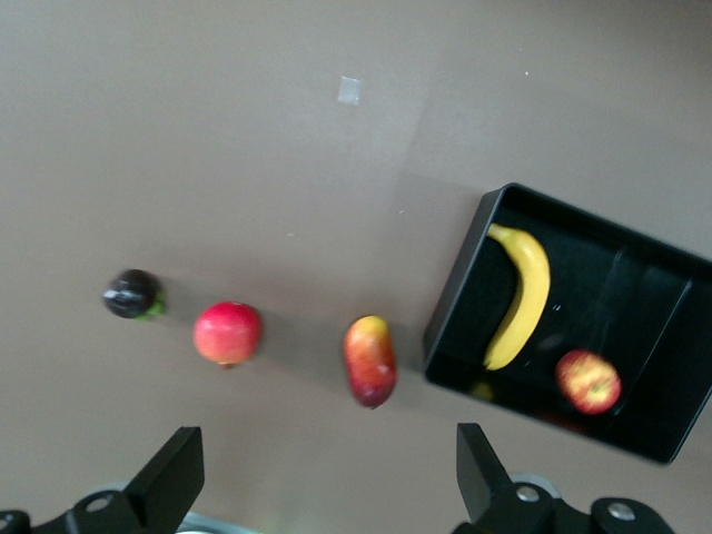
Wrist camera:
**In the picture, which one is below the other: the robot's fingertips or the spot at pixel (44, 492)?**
the spot at pixel (44, 492)

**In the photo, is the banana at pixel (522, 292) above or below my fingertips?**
above

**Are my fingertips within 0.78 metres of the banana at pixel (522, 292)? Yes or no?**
yes

